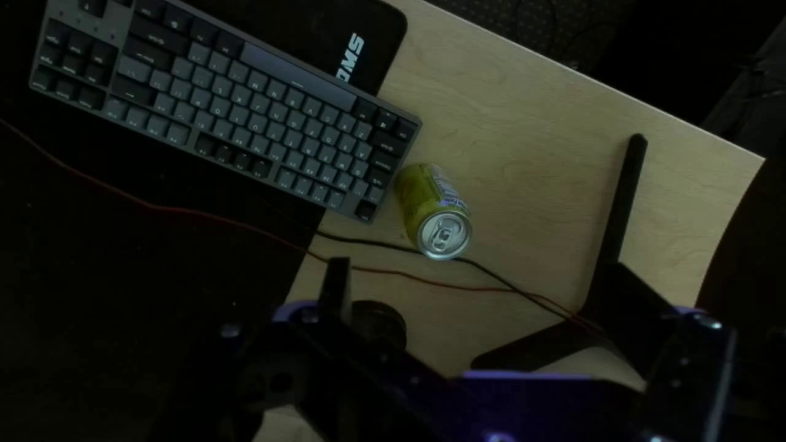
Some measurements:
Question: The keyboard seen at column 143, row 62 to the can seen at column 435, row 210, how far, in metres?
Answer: 0.310 m

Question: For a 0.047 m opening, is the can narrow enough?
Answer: no

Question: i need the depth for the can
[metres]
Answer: 0.429 m

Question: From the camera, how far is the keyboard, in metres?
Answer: 0.427 m

